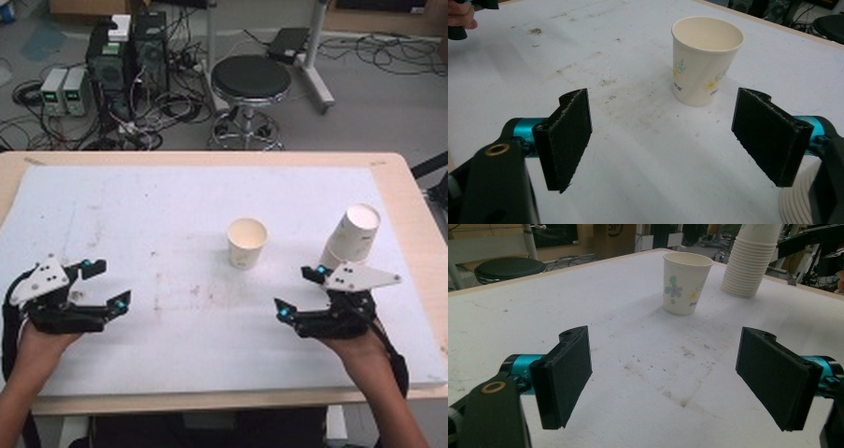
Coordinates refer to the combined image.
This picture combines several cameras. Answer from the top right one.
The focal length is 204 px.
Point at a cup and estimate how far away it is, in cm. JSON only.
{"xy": [706, 61], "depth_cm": 18.6}
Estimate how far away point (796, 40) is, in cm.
35.2
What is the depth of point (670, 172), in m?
0.19
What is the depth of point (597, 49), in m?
0.33
